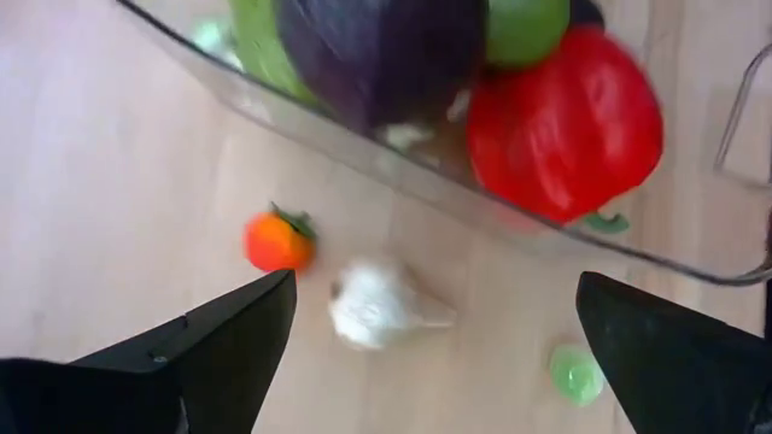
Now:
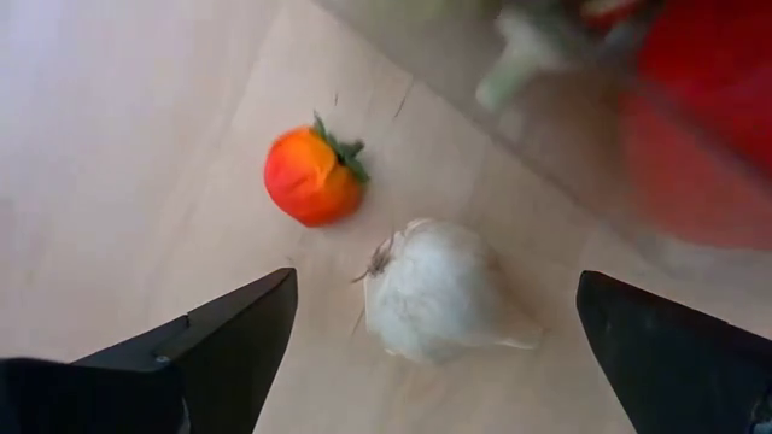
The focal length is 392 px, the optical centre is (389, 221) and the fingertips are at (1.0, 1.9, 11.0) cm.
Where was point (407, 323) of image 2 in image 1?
[362, 324]
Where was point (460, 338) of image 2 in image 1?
[397, 326]
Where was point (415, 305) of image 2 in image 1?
[364, 311]
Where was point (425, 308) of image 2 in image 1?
[371, 311]
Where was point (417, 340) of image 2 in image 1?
[370, 333]
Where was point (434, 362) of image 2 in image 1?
[384, 345]
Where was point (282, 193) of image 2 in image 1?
[260, 257]
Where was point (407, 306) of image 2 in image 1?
[359, 313]
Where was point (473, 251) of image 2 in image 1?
[396, 268]
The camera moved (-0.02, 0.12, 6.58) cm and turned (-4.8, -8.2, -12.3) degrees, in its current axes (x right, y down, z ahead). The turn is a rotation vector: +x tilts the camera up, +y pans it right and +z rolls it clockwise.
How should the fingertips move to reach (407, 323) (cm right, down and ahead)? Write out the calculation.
Same point in image 1: (362, 324)
Lens distortion: small
Without the rotation = (362, 324) rotated by (4.8, 8.2, 12.3) degrees = (400, 288)
Shift in y = 288 - 323 = -35 px
Pixels from centre = 288 - 221 = 67 px
Depth = (focal length * move down - pixels from centre * move ahead) / shift = (392 * 0.12 - 67 * 6.58) / (-35) = (47.04 - 440.86) / (-35) = -393.82 / (-35) = 11.3 cm
Right of the camera = (x - centre x) * depth / focal length = (407 - 389) * 11.3 / 392 = 0.5 cm
Down from the camera = (y - centre y) * depth / focal length = (323 - 221) * 11.3 / 392 = 2.9 cm
From the fingertips = (right, down, depth) - fingertips = (0.5, 2.9, 11.3) - (1.0, 1.9, 11.0) = (-0.5, 1.0, 0.3) cm
Between the fingers? maybe
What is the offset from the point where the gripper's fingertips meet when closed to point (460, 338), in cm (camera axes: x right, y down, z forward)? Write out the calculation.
Same point in image 1: (397, 326)
Lens distortion: small
Without the rotation = (397, 326) rotated by (4.8, 8.2, 12.3) degrees = (434, 298)
Shift in y = 298 - 338 = -40 px
Pixels from centre = 298 - 221 = 77 px
Depth = (focal length * move down - pixels from centre * move ahead) / shift = (392 * 0.12 - 77 * 6.58) / (-40) = (47.04 - 506.66) / (-40) = -459.62 / (-40) = 11.5 cm
Right of the camera = (x - centre x) * depth / focal length = (460 - 389) * 11.5 / 392 = 2.1 cm
Down from the camera = (y - centre y) * depth / focal length = (338 - 221) * 11.5 / 392 = 3.4 cm
From the fingertips = (right, down, depth) - fingertips = (2.1, 3.4, 11.5) - (1.0, 1.9, 11.0) = (1.1, 1.5, 0.5) cm
Between the fingers? maybe
